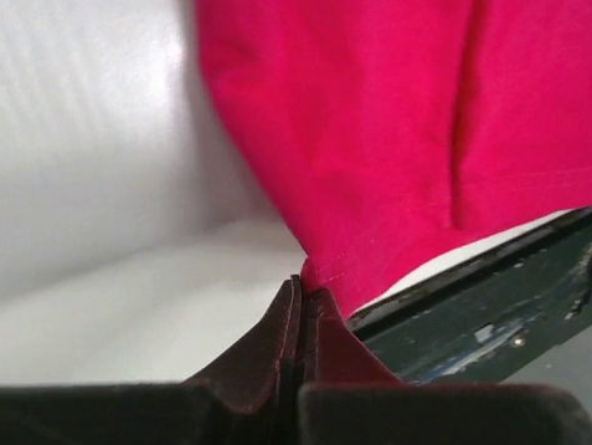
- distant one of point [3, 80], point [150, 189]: point [150, 189]
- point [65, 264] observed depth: 155 mm
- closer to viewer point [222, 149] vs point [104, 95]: point [104, 95]
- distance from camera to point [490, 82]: 207 mm
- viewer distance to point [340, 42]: 165 mm
